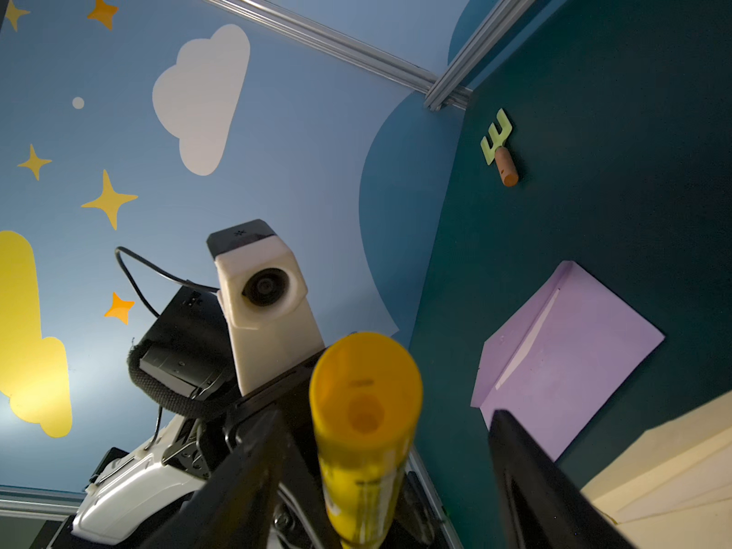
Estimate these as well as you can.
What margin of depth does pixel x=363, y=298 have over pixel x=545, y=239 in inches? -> about 13.2 inches
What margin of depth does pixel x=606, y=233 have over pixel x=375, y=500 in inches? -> about 7.6 inches
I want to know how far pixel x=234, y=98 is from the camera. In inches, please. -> about 24.6 inches
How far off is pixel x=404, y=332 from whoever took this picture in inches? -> about 28.2 inches
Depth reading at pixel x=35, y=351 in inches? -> about 24.1 inches
